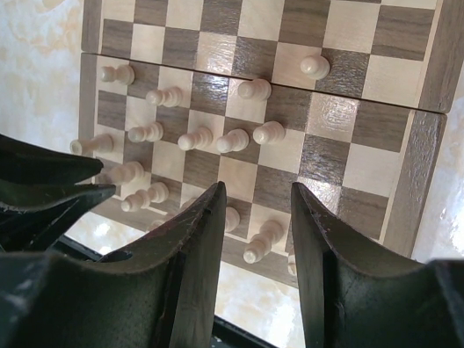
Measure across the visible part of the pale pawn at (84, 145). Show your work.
Real size ≈ 3.3 cm
Edge pixels: (69, 147), (112, 142)
Size in the image = √((112 - 69)² + (147 - 142)²) = 43 px
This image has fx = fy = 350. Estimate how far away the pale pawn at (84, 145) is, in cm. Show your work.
Distance = focal length × real size / size in the image = 350 × 3.3 / 43 = 26.9 cm
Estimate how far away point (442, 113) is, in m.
0.204
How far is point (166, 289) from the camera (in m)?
0.057
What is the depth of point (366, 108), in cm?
21.7
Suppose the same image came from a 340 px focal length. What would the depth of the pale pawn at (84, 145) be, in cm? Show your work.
Distance = focal length × real size / size in the image = 340 × 3.3 / 43 = 26.1 cm
